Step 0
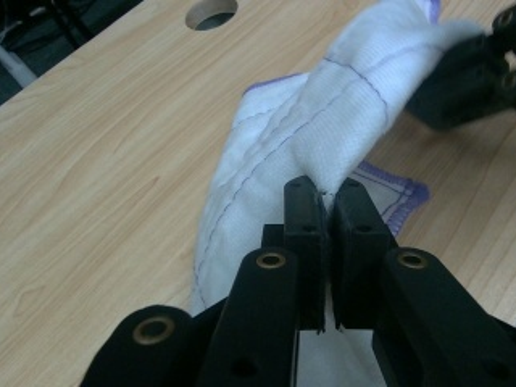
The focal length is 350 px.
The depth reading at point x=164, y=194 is 9.0 inches.
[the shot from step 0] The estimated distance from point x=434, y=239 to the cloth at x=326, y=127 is 3.7 inches.
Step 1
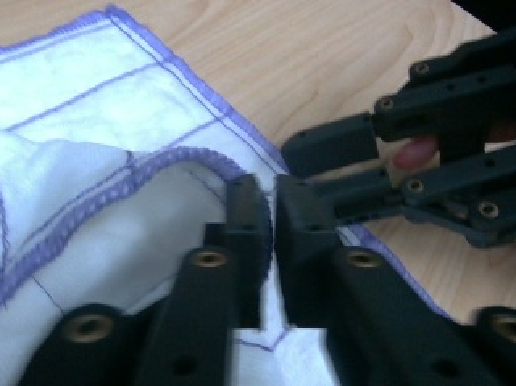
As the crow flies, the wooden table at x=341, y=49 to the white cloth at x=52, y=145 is 7.6 inches.
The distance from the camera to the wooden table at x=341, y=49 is 9.5 inches.
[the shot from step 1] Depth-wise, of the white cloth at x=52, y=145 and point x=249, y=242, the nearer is point x=249, y=242.
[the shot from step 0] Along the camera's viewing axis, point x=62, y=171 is 10.5 inches out.
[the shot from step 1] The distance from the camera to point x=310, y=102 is 8.0 inches.
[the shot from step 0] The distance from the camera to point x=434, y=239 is 6.6 inches.
